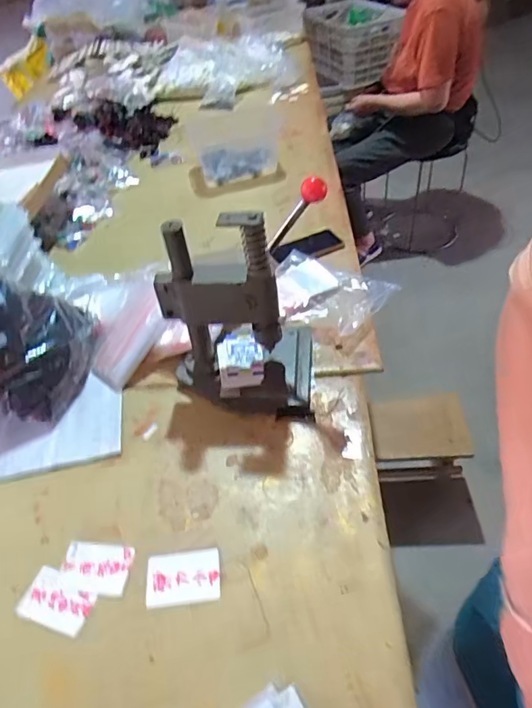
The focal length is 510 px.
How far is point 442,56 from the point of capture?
1688 millimetres

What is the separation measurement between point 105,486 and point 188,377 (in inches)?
8.39

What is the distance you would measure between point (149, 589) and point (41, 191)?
3.190 feet

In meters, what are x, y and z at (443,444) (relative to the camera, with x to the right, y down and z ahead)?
(0.479, 0.242, 1.392)

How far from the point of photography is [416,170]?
265.1 centimetres

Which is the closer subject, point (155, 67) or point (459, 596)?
point (459, 596)

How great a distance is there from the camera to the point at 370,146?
208.5 cm

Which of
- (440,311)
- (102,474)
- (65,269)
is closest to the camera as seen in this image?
(102,474)

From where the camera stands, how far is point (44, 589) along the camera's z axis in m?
0.648

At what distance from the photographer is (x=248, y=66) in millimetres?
1925

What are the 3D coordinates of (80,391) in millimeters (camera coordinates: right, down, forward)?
(-322, 64, 873)

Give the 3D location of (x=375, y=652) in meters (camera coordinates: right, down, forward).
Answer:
(0.119, 0.326, 0.570)

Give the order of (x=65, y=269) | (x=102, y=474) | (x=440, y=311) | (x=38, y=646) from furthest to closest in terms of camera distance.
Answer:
(x=440, y=311) > (x=65, y=269) > (x=102, y=474) > (x=38, y=646)

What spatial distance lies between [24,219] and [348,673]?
0.978 m

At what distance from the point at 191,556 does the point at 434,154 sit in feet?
6.541

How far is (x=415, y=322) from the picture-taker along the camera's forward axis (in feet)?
7.702

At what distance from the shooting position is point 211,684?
22.28 inches

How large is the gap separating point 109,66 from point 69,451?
2188mm

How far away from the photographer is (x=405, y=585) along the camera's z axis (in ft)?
4.368

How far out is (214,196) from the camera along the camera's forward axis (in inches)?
54.15

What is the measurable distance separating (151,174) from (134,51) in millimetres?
1243

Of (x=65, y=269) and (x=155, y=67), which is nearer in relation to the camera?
(x=65, y=269)

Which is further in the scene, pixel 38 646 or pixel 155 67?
pixel 155 67
